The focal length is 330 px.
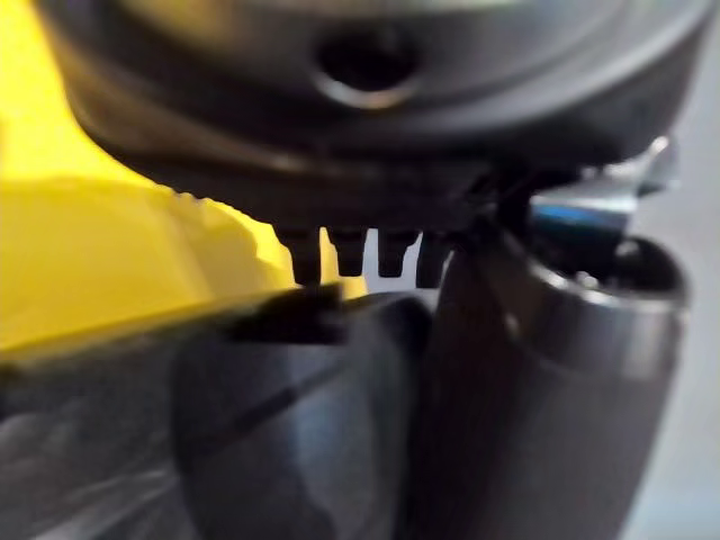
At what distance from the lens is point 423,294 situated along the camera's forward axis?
0.425ft

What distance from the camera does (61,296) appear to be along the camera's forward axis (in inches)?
4.64

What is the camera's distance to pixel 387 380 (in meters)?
0.097

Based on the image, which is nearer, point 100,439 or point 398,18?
point 398,18

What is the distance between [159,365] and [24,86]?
129 mm

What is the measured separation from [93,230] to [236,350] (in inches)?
4.03

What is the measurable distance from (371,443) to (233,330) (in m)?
0.047

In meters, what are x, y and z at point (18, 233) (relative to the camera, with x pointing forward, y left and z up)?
(0.110, 0.120, 0.020)

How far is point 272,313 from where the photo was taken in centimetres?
9.2

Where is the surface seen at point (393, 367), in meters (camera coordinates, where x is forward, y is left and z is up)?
(0.100, -0.005, -0.023)

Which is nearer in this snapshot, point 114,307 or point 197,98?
point 197,98

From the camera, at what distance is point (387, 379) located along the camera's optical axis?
0.097m

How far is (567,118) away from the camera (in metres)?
0.042

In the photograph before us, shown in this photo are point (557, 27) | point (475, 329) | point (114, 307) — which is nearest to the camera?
point (557, 27)

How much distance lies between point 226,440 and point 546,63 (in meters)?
0.087

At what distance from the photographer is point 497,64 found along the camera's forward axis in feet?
0.128

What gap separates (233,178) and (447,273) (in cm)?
4.3

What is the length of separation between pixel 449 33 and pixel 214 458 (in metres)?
0.085

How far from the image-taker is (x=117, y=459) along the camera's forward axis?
61 millimetres

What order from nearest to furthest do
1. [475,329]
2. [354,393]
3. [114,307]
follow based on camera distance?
[475,329] < [354,393] < [114,307]

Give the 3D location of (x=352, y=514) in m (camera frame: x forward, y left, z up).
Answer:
(0.083, 0.006, -0.055)

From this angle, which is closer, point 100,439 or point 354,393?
point 100,439

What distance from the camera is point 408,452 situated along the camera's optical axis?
0.087 meters
